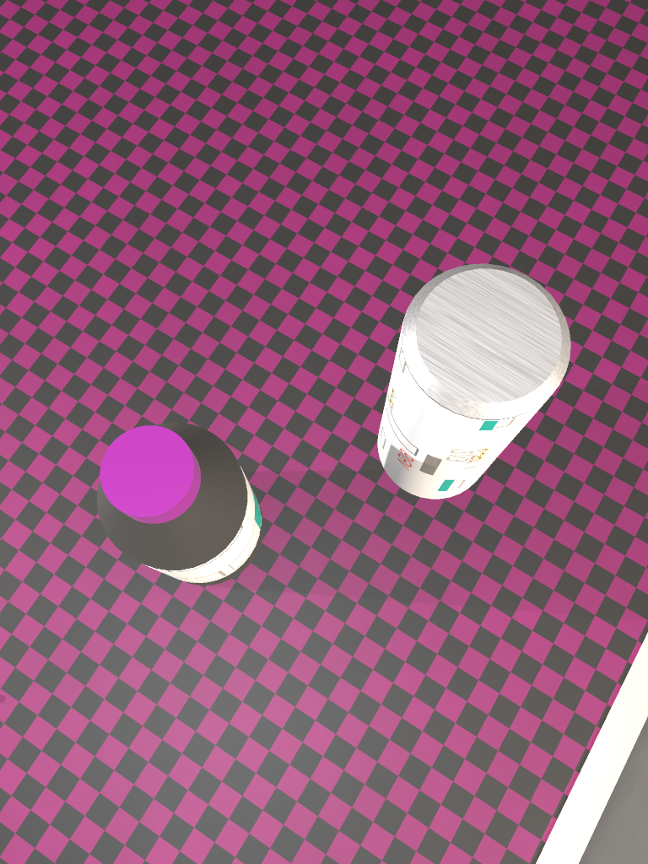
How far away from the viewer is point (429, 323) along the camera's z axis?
0.228 m

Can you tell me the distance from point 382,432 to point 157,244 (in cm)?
16.6

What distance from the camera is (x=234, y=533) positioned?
27.1 centimetres

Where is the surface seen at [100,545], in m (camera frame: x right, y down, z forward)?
(-0.105, 0.053, 0.344)

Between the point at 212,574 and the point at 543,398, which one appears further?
the point at 212,574

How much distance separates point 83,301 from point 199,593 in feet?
0.532

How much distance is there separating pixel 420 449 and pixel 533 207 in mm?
188

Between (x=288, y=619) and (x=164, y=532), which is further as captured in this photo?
(x=288, y=619)

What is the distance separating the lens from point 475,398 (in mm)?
221

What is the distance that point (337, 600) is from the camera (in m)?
0.336

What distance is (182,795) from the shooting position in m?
0.313

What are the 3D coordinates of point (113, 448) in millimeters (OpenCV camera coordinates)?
(-68, 5, 236)

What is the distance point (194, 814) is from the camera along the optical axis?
311mm

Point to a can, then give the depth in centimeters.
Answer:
(468,375), 22.3 centimeters

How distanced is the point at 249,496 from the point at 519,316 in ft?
0.401

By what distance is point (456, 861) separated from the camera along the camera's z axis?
30.5 cm

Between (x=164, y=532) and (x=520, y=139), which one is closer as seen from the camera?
(x=164, y=532)

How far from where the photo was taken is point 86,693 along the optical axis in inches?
12.81
